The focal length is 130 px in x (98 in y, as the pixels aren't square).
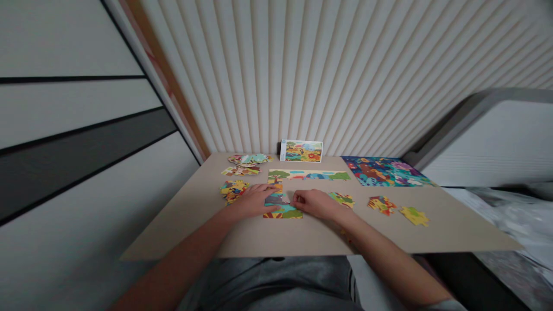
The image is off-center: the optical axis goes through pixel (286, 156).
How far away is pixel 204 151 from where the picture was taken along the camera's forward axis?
600mm

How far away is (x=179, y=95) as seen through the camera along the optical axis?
0.421 metres

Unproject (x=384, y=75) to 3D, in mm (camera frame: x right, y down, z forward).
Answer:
(689, -758, 944)

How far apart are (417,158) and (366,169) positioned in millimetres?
252

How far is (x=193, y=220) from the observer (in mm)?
296

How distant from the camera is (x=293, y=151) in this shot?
55.9cm

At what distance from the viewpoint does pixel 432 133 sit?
53.4cm

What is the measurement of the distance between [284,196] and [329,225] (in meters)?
0.150

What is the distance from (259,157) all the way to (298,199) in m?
0.265

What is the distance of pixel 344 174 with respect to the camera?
513 mm

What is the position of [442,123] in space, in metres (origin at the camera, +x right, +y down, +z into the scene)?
(0.585, -0.162, 0.505)

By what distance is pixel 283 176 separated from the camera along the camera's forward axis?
0.487 metres

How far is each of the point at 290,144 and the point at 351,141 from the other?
27.1 cm

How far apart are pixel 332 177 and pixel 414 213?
252 mm

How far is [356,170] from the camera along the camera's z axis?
1.780 ft

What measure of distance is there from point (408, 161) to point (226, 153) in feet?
2.718

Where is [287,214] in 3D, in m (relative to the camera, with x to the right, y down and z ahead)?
(0.002, 0.206, 0.356)

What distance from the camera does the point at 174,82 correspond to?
1.293ft
